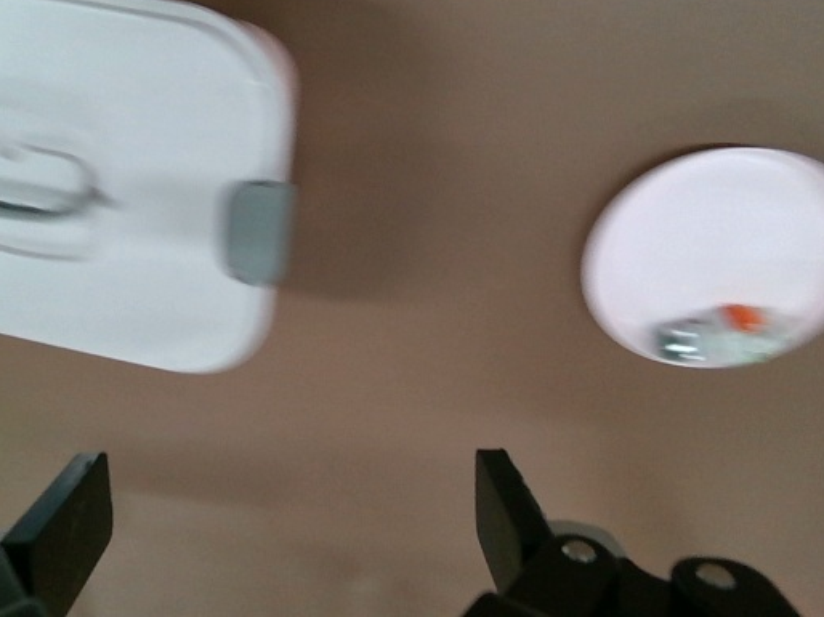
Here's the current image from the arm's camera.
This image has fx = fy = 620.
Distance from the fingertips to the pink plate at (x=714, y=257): 43.9 cm.
